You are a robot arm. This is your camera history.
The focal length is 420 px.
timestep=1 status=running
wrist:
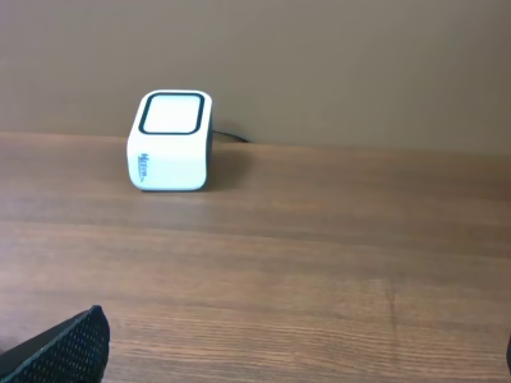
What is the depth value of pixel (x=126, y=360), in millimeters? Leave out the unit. 304
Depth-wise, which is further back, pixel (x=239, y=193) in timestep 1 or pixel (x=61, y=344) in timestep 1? pixel (x=239, y=193) in timestep 1
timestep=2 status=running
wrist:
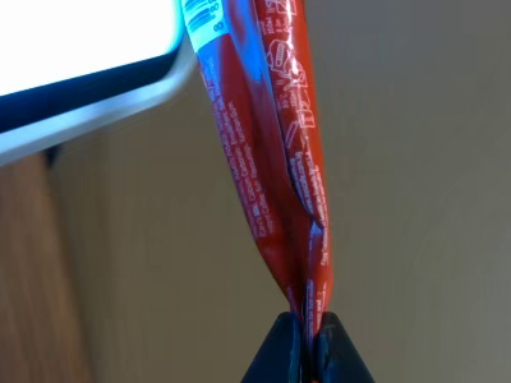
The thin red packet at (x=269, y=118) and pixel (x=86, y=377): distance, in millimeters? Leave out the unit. 238
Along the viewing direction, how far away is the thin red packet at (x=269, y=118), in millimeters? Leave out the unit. 81
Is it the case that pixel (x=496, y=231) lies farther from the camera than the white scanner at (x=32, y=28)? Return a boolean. True
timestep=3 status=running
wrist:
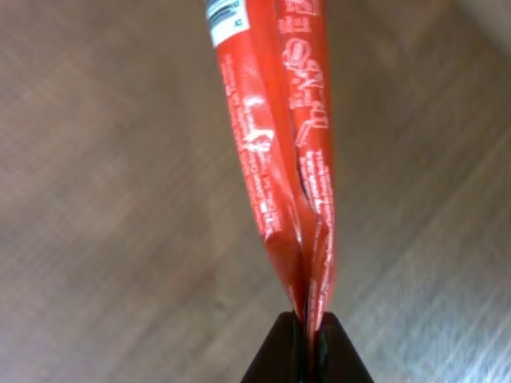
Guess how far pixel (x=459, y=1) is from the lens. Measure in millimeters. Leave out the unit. 170
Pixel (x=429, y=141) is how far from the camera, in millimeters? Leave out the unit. 157
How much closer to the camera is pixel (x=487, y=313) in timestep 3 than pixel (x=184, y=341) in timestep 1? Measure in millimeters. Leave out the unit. 166
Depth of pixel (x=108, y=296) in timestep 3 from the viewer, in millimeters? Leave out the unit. 132
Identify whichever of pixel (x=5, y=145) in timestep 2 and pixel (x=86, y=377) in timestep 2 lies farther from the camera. pixel (x=86, y=377) in timestep 2
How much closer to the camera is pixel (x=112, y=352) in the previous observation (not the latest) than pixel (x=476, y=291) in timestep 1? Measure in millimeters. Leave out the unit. 87
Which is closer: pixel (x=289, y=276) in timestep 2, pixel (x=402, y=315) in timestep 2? pixel (x=289, y=276) in timestep 2
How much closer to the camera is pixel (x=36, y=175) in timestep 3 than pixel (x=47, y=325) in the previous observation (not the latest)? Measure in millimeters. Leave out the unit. 87
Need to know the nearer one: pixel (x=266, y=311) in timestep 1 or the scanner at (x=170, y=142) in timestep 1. pixel (x=266, y=311) in timestep 1
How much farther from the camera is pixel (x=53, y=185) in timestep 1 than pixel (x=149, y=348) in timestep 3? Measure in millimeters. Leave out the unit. 399
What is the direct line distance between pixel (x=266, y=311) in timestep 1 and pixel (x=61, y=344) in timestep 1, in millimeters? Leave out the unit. 266
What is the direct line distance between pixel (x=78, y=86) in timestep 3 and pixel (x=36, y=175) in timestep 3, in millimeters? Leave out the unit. 31
